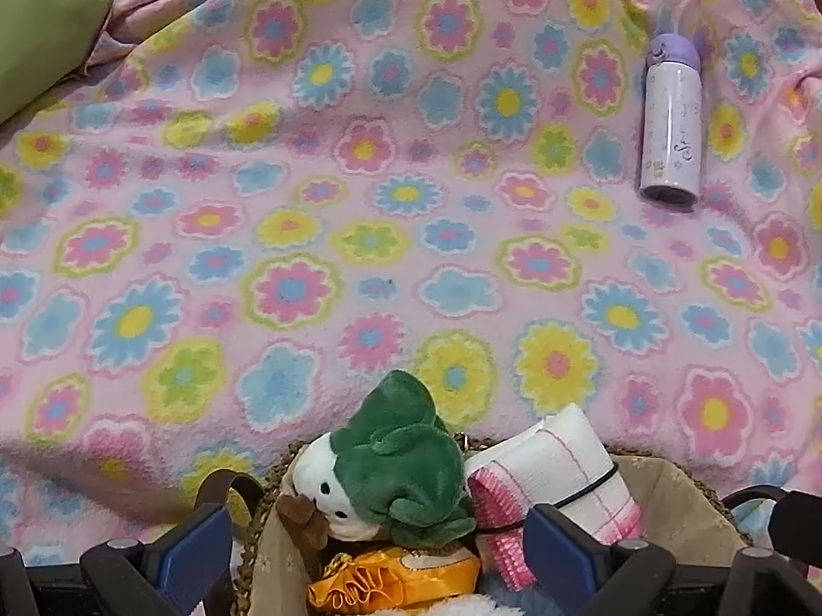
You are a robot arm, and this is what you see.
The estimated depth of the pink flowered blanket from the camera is 53.2 centimetres.
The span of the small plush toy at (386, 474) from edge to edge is 7.2 centimetres.
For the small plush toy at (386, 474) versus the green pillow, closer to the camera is the small plush toy.
